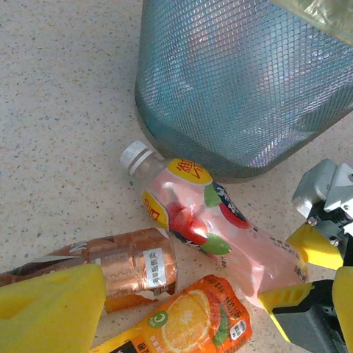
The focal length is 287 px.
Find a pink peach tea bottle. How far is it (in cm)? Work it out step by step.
Location: (214, 228)
Opposite edges: (190, 245), (229, 199)
Size in pixels = √((229 - 190)² + (245 - 199)²) = 60 px
Real size ≈ 5.4 cm
Depth = focal length × real size / size in pixels = 287 × 5.4 / 60 = 25.8 cm
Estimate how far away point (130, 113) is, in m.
0.34
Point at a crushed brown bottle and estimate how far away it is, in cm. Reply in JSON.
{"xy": [119, 265], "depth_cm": 20.5}
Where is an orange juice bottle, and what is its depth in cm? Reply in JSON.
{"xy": [200, 326], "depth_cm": 20.7}
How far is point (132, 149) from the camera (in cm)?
26.3
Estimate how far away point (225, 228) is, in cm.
24.7
